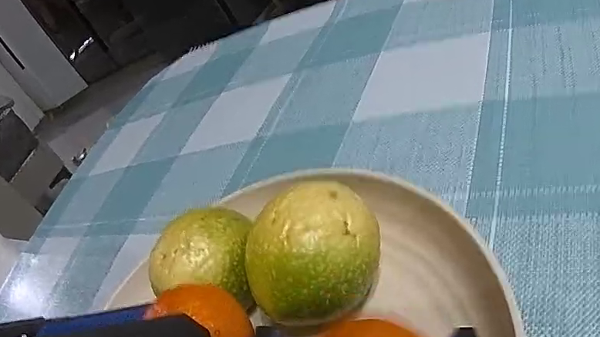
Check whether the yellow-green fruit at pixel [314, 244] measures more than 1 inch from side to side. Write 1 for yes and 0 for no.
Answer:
1
